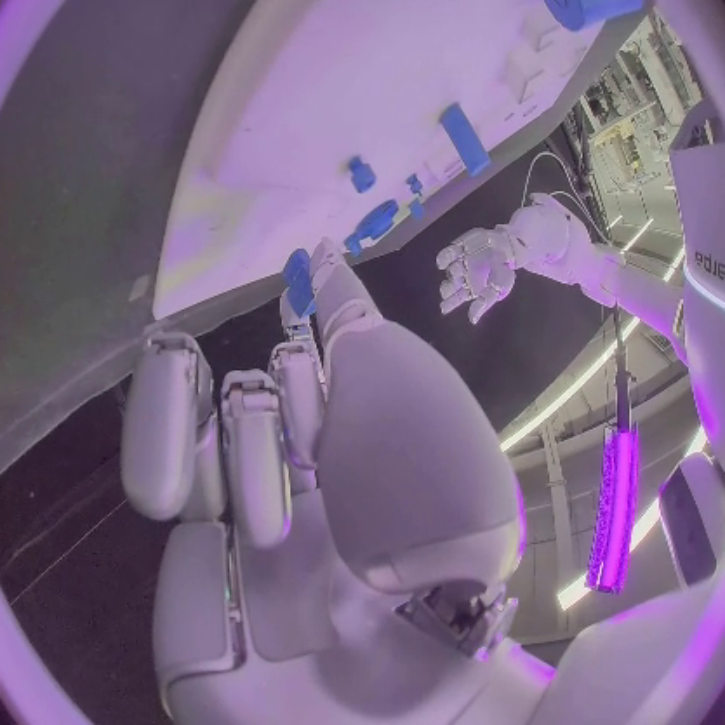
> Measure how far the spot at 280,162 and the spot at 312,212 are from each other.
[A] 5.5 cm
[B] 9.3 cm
[B] 9.3 cm
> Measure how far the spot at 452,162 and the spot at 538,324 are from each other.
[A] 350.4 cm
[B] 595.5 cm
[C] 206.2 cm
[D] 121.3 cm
[D] 121.3 cm
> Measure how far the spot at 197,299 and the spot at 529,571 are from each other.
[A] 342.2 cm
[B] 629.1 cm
[A] 342.2 cm
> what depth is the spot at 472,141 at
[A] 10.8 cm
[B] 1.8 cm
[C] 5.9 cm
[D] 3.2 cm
[A] 10.8 cm
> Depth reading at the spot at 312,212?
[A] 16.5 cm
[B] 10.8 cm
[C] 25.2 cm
[A] 16.5 cm
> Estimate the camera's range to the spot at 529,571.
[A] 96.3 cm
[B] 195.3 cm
[B] 195.3 cm
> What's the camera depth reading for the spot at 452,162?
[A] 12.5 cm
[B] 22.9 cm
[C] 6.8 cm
[B] 22.9 cm
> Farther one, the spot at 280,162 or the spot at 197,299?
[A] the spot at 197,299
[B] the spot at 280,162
[A] the spot at 197,299
